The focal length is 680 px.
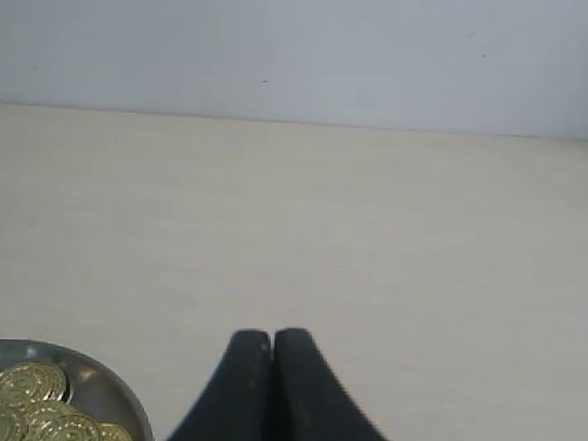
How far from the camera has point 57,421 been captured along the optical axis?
34.2 centimetres

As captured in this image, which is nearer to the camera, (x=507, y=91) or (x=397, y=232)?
(x=397, y=232)

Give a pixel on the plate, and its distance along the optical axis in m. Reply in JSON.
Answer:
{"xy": [110, 389], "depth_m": 0.360}

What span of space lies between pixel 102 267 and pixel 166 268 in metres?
0.045

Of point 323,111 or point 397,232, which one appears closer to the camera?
point 397,232

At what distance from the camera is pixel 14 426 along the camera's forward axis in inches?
13.32

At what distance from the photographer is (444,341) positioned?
0.429 metres

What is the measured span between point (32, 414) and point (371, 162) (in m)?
0.385

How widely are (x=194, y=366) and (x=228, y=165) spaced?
25.5 centimetres

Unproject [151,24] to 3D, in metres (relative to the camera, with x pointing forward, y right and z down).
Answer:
(0.649, -0.139, -0.192)

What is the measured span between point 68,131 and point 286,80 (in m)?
0.223

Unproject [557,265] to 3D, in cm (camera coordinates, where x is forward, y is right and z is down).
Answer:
(50.6, 19.1, 3.3)

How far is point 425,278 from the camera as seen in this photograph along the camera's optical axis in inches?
19.03

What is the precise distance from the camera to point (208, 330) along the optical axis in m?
0.424

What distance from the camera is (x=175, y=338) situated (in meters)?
0.417

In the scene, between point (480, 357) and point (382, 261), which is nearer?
point (480, 357)

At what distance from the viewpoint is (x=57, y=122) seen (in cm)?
67.3

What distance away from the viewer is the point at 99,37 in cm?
66.0
